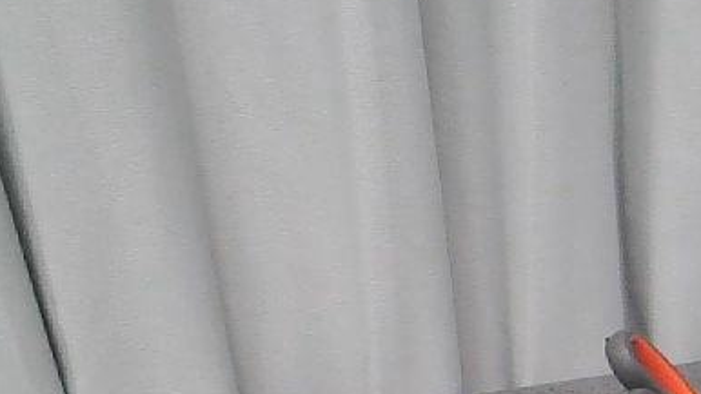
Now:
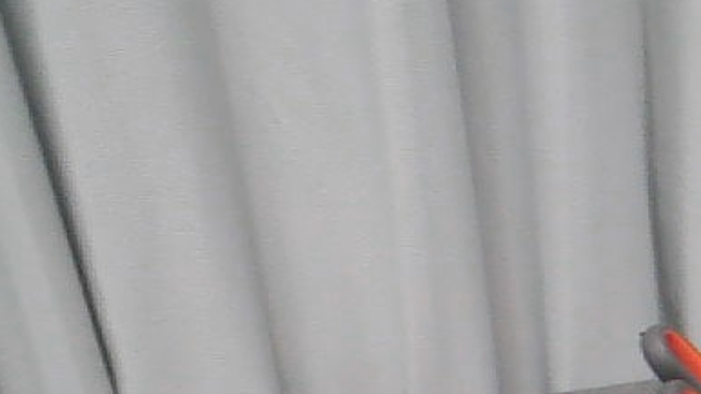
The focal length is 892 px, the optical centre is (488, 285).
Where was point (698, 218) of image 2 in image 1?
[662, 212]
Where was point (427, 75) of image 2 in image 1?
[386, 65]
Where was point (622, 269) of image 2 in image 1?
[585, 263]
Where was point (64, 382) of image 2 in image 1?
[9, 379]
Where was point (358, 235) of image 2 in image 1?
[316, 228]
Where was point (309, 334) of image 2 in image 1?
[266, 329]
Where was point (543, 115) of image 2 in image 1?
[506, 107]
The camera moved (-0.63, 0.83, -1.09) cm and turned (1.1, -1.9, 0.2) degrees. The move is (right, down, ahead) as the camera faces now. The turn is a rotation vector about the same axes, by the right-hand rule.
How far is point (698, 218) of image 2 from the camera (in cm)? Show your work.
Same point in image 1: (662, 212)
Lens distortion: small
With the camera's turn undone = (662, 212) rotated by (-1.1, 1.9, -0.2) degrees = (692, 228)
Shift in y = 228 - 218 = 10 px
Pixels from centre = 228 - 285 = -57 px
Depth = (focal length · move down - pixels from centre · move ahead) / shift = (892 · 0.83 - (-57) · (-1.09)) / 10 = (740.36 - 62.13) / 10 = 678.23 / 10 = 67.8 cm
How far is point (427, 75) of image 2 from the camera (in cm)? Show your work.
Same point in image 1: (386, 65)
Lens distortion: small
With the camera's turn undone = (386, 65) rotated by (-1.1, 1.9, -0.2) degrees = (416, 84)
Shift in x = 416 - 427 = -11 px
Pixels from centre = 416 - 488 = -72 px
Depth = (focal length · move right - pixels from centre · move ahead) / shift = (892 · (-0.63) - (-72) · (-1.09)) / (-11) = (-561.96 - 78.48) / (-11) = -640.44 / (-11) = 58.2 cm
